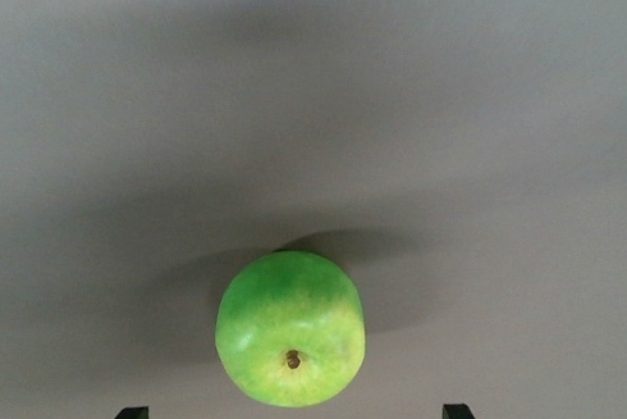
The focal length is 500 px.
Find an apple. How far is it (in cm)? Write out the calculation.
Pixel: (292, 328)
Edge pixels: (291, 250), (291, 408)
Size in the image = 408 - 250 = 158 px
Actual size ≈ 8.4 cm
Distance = focal length * actual size / size in the image = 500 * 8.4 / 158 = 26.6 cm
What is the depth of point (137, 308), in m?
0.316
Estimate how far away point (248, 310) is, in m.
0.247
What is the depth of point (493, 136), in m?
0.266
